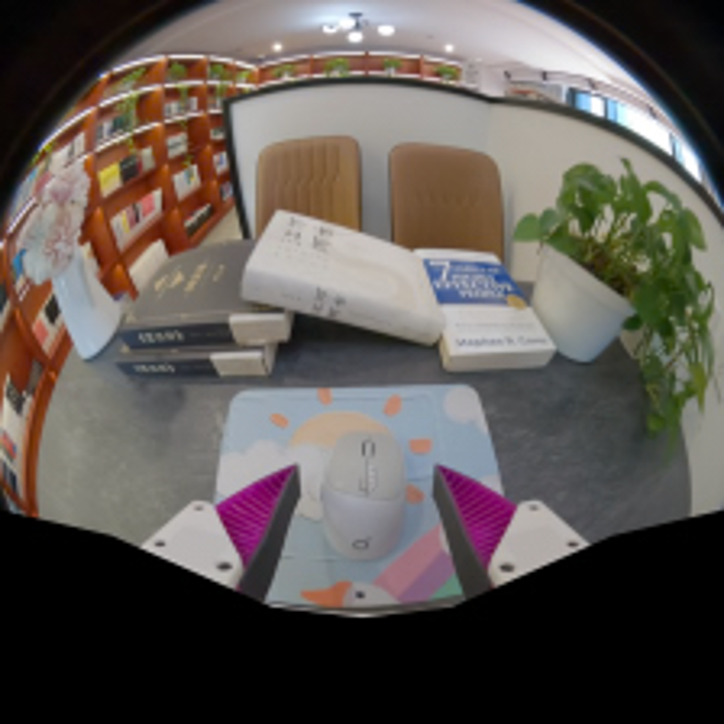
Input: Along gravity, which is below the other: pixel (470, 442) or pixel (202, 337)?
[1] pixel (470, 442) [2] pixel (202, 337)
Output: [1] pixel (470, 442)
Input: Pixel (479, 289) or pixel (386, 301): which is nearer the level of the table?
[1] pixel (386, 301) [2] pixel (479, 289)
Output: [2] pixel (479, 289)
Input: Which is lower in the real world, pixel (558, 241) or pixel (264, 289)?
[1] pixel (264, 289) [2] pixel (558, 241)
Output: [1] pixel (264, 289)
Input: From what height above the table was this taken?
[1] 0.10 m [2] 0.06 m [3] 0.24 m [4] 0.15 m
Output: [3] 0.24 m
